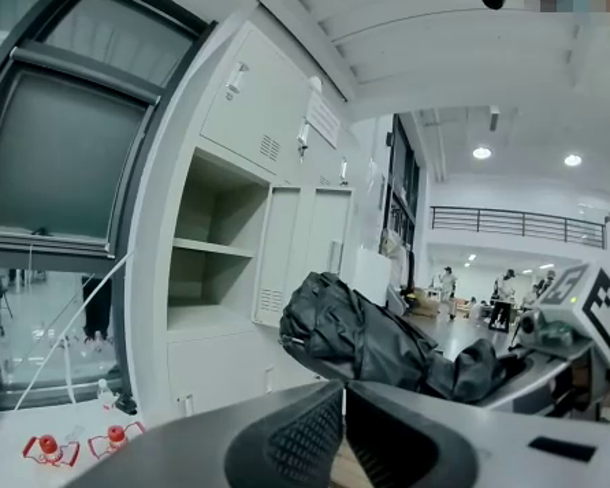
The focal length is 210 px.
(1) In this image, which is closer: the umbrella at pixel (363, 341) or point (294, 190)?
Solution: the umbrella at pixel (363, 341)
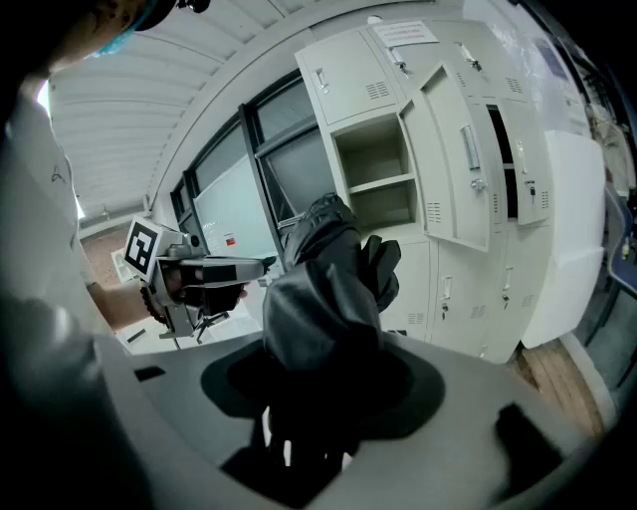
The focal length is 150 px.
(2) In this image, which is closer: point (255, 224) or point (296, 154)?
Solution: point (296, 154)
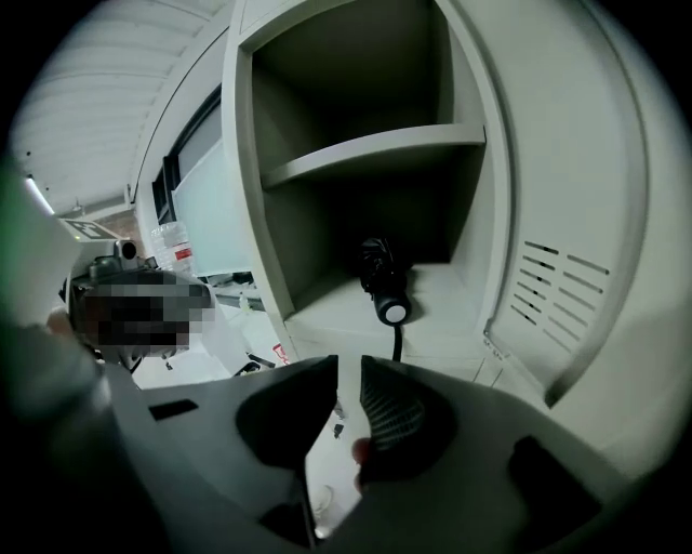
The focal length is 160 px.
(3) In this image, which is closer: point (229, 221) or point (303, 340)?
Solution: point (303, 340)
